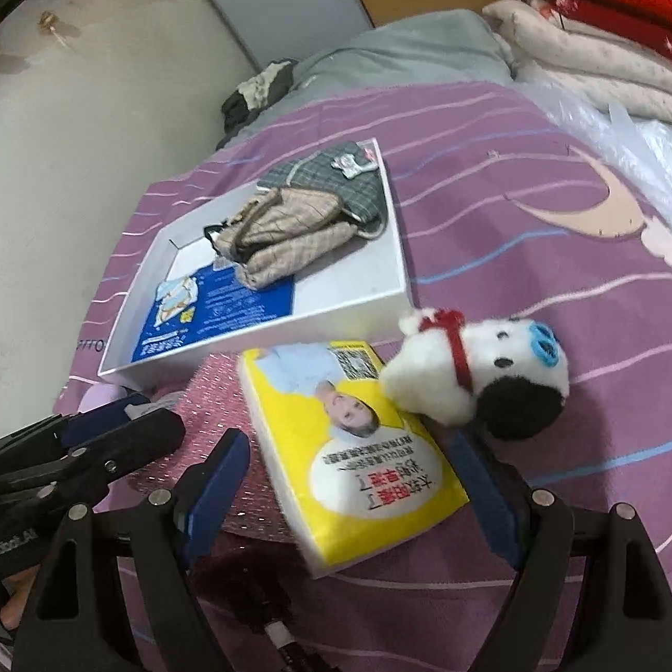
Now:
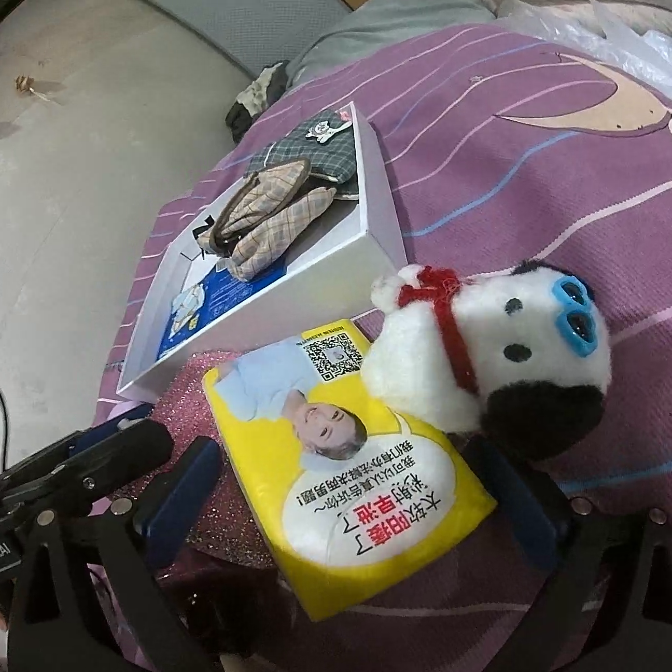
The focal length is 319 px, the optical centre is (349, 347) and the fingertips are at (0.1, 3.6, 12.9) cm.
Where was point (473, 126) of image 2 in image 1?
[482, 198]
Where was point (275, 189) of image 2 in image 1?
[306, 215]
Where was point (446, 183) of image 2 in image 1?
[451, 242]
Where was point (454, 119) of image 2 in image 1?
[466, 186]
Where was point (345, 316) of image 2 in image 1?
[363, 339]
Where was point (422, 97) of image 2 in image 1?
[439, 153]
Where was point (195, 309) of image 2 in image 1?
[186, 303]
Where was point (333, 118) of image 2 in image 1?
[359, 154]
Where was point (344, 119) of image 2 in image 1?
[369, 158]
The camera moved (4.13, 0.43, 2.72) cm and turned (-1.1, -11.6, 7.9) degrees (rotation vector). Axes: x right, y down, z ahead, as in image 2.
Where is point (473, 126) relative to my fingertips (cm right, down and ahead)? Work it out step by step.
Same point in image 1: (482, 198)
Lens distortion: too large to triangulate
Depth ≈ 13.6 cm
Right of the camera ≈ 6.9 cm
Down from the camera ≈ -12.3 cm
Offset = (right, down, depth) - fingertips = (6.9, -12.3, 13.6) - (0.1, 3.6, 12.9) = (6.8, -15.9, 0.7) cm
Is that point where the fingertips would close? no
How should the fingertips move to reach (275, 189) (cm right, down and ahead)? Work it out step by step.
Same point in image 1: (306, 215)
Lens distortion: noticeable, but triangulation still works here
Corrected for the turn = (306, 215) rotated by (1.1, 11.6, -7.9) degrees = (353, 212)
Shift in x = 353 - 275 = 78 px
Pixels from centre = 353 - 349 = 4 px
Depth = (focal length × move right - pixels from centre × move ahead) / shift = (319 × 4.13 - 4 × 2.72) / 78 = (1317.47 - 10.88) / 78 = 1306.59 / 78 = 16.8 cm
Right of the camera ≈ -4.4 cm
Down from the camera ≈ -9.4 cm
Offset = (right, down, depth) - fingertips = (-4.4, -9.4, 16.8) - (0.1, 3.6, 12.9) = (-4.5, -13.0, 3.9) cm
Is that point where the fingertips would close? no
